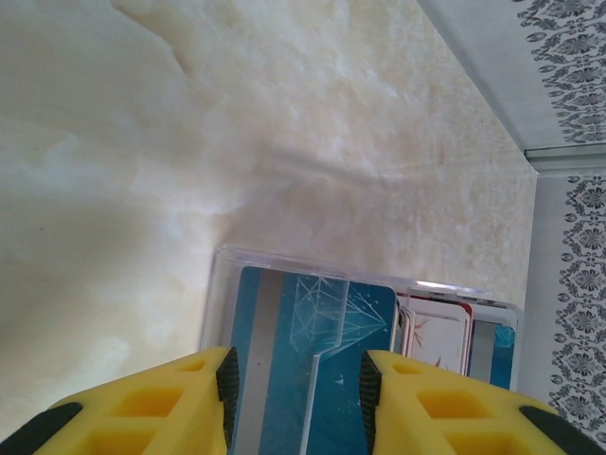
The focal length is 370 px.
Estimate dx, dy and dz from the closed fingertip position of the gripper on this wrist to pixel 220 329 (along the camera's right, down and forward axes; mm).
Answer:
(-29, 3, 46)

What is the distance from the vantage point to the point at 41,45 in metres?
0.093

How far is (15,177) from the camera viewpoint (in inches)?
3.57

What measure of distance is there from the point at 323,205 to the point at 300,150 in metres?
0.030

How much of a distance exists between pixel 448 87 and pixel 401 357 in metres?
0.264

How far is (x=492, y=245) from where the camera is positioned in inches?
15.82

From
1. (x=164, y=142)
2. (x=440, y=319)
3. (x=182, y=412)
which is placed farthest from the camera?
(x=440, y=319)

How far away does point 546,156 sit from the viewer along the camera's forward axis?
1.865 ft

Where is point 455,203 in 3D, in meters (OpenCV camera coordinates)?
(0.134, -0.023, 0.313)

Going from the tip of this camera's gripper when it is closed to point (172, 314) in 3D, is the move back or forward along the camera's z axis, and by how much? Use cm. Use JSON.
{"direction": "forward", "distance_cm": 3.1}

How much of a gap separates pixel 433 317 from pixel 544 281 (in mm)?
540

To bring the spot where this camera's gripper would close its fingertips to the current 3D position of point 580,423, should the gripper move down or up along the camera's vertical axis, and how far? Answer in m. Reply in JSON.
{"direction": "down", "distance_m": 0.234}

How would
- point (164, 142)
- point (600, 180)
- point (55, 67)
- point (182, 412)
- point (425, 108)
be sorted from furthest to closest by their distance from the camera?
point (600, 180) > point (425, 108) > point (164, 142) > point (55, 67) > point (182, 412)

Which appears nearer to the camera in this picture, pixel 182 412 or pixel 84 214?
pixel 182 412

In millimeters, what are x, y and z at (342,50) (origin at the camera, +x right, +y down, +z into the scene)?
(23, -90, 185)

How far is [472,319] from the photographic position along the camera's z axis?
0.144m

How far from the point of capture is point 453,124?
29.8 centimetres

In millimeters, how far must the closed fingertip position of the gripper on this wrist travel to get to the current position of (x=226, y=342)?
50

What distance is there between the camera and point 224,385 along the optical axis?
80 millimetres

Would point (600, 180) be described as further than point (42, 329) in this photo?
Yes

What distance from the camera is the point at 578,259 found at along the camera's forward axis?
21.41 inches

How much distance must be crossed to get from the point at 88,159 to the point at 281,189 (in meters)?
0.076

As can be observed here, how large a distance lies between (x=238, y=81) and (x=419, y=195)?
165mm

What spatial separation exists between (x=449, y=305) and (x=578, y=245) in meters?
0.542

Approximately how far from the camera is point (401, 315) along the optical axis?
0.411 feet

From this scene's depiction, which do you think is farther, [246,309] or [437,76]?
[437,76]

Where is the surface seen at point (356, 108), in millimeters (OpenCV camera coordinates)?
(32, -64, 196)
